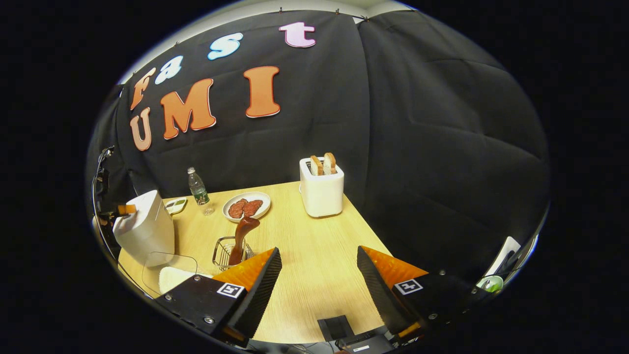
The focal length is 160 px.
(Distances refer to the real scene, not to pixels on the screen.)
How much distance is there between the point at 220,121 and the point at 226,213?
47.3 centimetres

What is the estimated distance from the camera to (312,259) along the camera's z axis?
1.091 ft

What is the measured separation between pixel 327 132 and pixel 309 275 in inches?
25.26

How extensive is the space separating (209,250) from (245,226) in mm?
276

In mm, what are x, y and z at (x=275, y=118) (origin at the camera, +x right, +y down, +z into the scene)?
(-181, -325, 651)

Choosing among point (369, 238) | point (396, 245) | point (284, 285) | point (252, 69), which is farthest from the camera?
point (396, 245)

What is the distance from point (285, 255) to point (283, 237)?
7.3 cm

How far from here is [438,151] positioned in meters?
0.453

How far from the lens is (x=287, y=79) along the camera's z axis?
0.568 metres

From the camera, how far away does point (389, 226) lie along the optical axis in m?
0.761

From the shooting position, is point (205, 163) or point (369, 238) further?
point (205, 163)

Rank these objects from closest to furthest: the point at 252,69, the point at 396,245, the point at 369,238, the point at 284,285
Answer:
1. the point at 284,285
2. the point at 369,238
3. the point at 252,69
4. the point at 396,245

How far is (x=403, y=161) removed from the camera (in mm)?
615

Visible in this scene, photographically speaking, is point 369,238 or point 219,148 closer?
point 369,238

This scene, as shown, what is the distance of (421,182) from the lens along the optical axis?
0.550 meters

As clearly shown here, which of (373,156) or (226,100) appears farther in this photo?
(373,156)

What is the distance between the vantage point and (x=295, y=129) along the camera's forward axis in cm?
69.2

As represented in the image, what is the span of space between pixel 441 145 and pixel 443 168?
97 millimetres

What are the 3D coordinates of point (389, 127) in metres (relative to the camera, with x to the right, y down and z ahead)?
(0.343, -0.283, 0.634)

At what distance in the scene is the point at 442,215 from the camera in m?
0.469

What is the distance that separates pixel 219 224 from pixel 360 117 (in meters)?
0.816

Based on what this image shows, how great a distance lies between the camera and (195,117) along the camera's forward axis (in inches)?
21.16

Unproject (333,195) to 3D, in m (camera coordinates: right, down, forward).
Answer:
(0.054, 0.050, 0.457)
